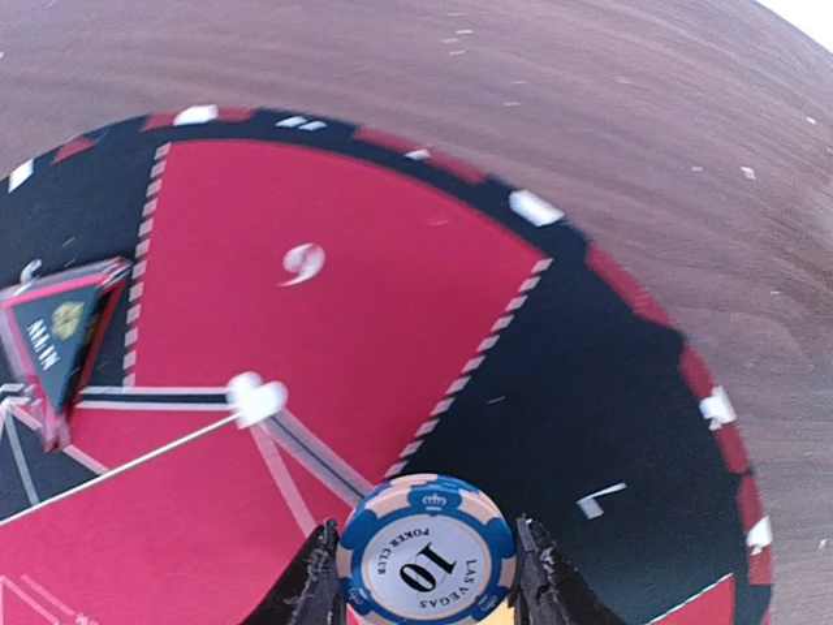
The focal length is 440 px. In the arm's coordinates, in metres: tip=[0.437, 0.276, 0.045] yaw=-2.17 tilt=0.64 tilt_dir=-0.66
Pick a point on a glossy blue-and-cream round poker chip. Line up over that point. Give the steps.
Glossy blue-and-cream round poker chip: pixel (426, 547)
Spot straight below the gripper: (429, 545)
Offset right in the image ≈ -0.001 m
Offset up in the image ≈ 0.003 m
Image right, in the arm's axes = (cos(yaw), sin(yaw)) = (cos(-2.17), sin(-2.17)) = (-0.564, -0.826)
Image up, in the arm's axes = (-sin(yaw), cos(yaw)) = (0.826, -0.564)
Move = offset right × image right + offset up × image up = -0.001 × (-0.564, -0.826) + 0.003 × (0.826, -0.564) = (0.003, -0.001) m
Target = tip + move = (0.437, 0.276) + (0.003, -0.001) = (0.440, 0.275) m
Distance to move = √(0.003² + (-0.001)²) = 0.003 m
Lined up already (within 0.02 m)? 0.003 < 0.02, so yes
